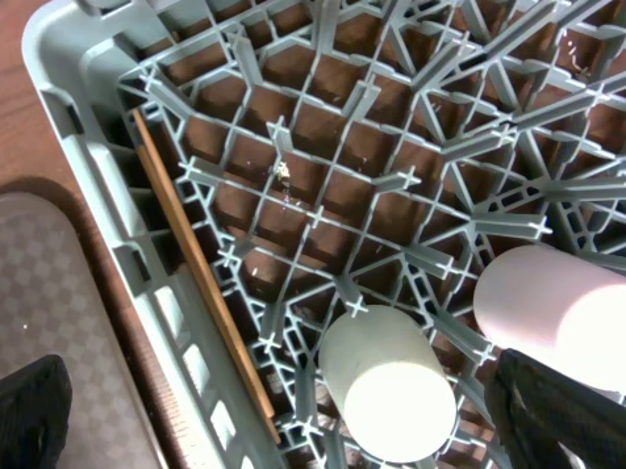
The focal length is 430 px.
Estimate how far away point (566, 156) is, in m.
0.291
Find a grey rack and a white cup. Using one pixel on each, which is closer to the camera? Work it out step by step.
Grey rack: at (579, 195), depth ~ 27.1 cm
White cup: at (379, 365), depth ~ 22.1 cm
Compare the depths: 22.1 < 27.1
Closer: white cup
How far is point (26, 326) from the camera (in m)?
0.342
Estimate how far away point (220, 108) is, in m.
0.322
